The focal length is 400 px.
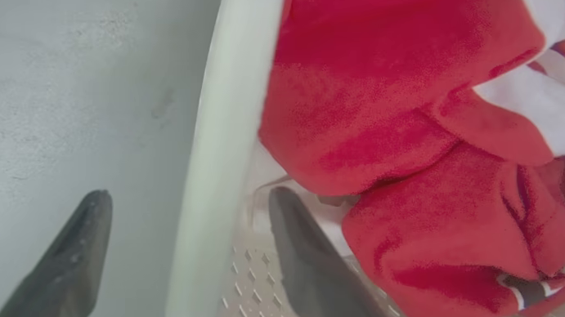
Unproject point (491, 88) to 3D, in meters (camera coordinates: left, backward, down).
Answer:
(-0.091, -0.198, -0.031)

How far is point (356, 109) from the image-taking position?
0.19 meters

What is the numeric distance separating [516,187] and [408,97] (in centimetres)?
7.5

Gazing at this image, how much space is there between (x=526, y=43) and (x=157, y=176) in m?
0.21

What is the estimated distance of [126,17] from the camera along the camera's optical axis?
235 mm

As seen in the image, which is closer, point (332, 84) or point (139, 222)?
point (332, 84)

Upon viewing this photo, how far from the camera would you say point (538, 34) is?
17.5cm

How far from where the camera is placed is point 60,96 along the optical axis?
0.776 ft

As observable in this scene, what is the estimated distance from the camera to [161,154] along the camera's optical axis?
259 millimetres

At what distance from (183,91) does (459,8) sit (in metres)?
0.15

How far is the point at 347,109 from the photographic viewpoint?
0.19m

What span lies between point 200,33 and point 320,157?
4.27 inches

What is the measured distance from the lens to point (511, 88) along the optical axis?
199 millimetres

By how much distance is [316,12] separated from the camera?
196 mm

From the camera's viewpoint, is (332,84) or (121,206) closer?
(332,84)

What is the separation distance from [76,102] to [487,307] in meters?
0.27

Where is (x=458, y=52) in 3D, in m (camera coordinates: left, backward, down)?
(-0.071, -0.182, -0.044)

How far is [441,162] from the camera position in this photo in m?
0.22

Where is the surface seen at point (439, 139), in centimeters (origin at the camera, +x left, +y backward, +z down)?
(-7.2, -20.4, -0.9)
